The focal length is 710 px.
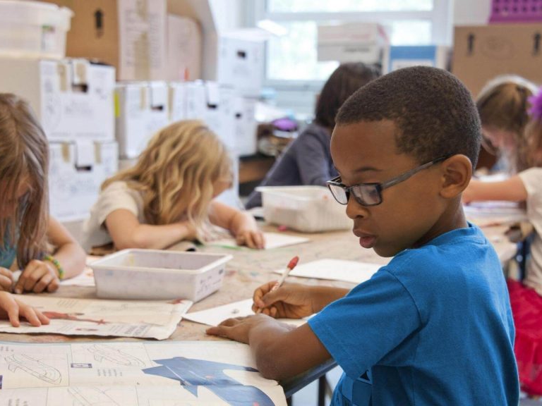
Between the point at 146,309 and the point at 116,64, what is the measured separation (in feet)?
7.01

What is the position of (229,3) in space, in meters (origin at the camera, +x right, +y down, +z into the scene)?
(-0.27, -1.33, 4.74)

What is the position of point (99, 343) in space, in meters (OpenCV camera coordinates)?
(-0.24, 0.20, 1.01)

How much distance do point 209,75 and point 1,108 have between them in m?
2.48

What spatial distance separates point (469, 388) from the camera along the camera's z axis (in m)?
0.81

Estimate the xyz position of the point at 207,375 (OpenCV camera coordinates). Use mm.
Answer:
(-80, 219, 903)

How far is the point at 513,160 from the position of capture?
2.42 m

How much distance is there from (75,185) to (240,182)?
142 centimetres

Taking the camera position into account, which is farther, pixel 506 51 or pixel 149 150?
pixel 506 51

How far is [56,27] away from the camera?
2.63m

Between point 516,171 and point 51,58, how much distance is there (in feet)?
5.52

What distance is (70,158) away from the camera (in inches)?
106

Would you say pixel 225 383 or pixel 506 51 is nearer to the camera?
pixel 225 383

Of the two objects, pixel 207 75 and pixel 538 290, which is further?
pixel 207 75

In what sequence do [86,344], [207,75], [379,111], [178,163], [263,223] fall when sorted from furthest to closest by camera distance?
[207,75], [263,223], [178,163], [86,344], [379,111]

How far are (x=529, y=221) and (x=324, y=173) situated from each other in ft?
2.49

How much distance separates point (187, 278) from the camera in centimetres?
123

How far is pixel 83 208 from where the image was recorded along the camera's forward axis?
2.77 meters

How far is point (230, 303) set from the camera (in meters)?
1.26

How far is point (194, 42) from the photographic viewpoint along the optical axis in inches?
145

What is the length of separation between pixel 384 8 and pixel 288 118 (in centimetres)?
101

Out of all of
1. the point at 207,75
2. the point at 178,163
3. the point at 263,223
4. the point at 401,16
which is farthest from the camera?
the point at 401,16

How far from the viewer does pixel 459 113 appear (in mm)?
859
